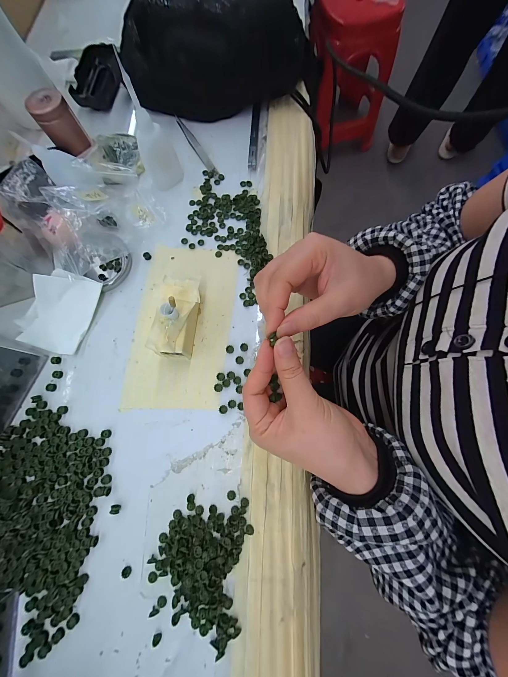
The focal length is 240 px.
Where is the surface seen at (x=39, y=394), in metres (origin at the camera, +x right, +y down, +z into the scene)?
(-0.233, 0.061, 0.264)

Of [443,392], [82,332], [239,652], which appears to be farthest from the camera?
[82,332]

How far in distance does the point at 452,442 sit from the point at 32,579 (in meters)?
0.368

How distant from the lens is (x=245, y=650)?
0.203 m

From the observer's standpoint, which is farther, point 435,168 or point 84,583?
point 435,168

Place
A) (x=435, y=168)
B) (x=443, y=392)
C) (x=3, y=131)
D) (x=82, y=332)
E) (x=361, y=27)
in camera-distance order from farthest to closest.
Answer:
1. (x=435, y=168)
2. (x=361, y=27)
3. (x=3, y=131)
4. (x=82, y=332)
5. (x=443, y=392)

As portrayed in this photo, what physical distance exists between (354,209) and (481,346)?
1.487 m

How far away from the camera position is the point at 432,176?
1342 millimetres

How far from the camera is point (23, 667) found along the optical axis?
0.666 feet

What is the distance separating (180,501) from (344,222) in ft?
5.057

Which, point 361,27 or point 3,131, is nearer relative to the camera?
point 3,131

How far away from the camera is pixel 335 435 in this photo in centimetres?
16.8

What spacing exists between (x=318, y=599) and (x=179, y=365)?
25.8cm

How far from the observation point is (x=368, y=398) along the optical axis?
0.983 ft

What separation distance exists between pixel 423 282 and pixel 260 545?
0.928 ft

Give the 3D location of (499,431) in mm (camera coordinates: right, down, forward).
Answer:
(148, 56, 147)

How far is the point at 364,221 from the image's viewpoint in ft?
4.607

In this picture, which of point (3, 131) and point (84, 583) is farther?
point (3, 131)

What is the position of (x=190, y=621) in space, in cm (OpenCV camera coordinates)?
(-5.4, 24.4, 20.8)

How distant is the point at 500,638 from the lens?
0.173 m

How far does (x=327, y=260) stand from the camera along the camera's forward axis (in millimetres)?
187

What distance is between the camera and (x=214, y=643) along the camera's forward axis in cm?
20.5

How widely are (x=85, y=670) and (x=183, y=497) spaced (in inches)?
5.84
